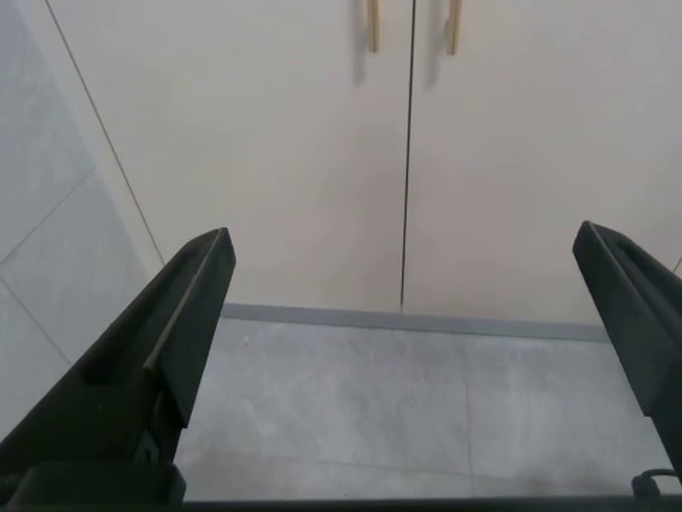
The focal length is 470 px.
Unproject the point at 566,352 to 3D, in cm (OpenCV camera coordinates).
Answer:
(45.5, 19.3, 89.1)

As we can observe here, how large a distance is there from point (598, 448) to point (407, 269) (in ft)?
1.49

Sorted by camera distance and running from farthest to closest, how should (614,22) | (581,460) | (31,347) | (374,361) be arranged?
(374,361) → (581,460) → (31,347) → (614,22)

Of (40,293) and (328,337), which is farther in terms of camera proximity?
(328,337)

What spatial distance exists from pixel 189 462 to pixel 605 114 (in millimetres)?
812

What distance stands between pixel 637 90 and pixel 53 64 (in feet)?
2.27

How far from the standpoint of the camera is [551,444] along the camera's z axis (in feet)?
2.50

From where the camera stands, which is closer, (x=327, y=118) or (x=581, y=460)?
(x=327, y=118)

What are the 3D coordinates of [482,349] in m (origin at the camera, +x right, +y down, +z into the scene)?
(0.290, 0.189, 0.916)

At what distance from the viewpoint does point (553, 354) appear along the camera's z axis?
888 millimetres

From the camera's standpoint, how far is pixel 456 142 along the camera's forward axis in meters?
0.58

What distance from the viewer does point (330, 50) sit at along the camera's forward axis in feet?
1.72

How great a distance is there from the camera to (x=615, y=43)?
47.5 cm

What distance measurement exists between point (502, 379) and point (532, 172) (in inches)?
17.26

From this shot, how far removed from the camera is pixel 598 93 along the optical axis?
515 mm

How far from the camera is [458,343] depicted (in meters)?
0.93

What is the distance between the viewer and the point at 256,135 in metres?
0.61

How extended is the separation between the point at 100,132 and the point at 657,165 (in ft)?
2.41

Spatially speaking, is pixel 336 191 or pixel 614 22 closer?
pixel 614 22

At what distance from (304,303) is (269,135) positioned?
336mm

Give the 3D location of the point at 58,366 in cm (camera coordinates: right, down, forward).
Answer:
(-36.6, 14.4, 62.2)

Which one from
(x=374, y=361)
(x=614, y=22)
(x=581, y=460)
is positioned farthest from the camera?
(x=374, y=361)

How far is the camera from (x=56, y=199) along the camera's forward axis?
0.60 metres
